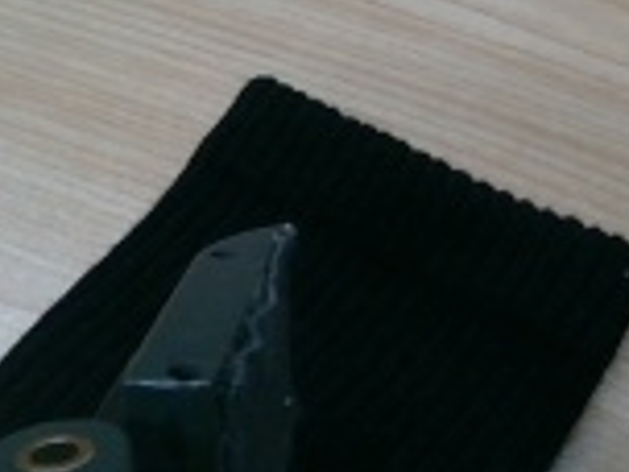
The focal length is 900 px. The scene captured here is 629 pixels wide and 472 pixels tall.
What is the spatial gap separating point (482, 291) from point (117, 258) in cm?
5.6

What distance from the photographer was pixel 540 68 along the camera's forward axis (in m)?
0.16

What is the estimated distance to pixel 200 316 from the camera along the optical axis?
0.08 metres

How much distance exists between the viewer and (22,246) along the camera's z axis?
0.492ft

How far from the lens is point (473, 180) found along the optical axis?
0.14 metres

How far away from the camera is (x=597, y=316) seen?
4.99 inches

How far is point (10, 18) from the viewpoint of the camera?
0.18 metres

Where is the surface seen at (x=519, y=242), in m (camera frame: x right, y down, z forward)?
(0.029, 0.001, 0.126)

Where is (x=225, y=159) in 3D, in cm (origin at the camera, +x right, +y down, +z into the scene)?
(-1.4, -1.2, 14.8)

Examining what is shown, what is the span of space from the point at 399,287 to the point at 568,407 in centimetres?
2.9

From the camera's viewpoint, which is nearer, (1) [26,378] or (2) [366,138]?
(1) [26,378]

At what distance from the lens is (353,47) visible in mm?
168

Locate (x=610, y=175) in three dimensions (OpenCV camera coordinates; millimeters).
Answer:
(49, -10, 145)

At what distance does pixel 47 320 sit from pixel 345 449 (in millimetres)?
58

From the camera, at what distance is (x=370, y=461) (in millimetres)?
101

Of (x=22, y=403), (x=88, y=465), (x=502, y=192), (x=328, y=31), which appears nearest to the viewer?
(x=88, y=465)

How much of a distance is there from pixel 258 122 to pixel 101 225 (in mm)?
31

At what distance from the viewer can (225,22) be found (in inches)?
6.89

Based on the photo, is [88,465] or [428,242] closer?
[88,465]

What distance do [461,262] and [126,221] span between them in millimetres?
58

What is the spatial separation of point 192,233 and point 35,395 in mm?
33

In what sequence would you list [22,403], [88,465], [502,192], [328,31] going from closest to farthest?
[88,465]
[22,403]
[502,192]
[328,31]

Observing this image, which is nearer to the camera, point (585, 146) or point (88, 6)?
point (585, 146)
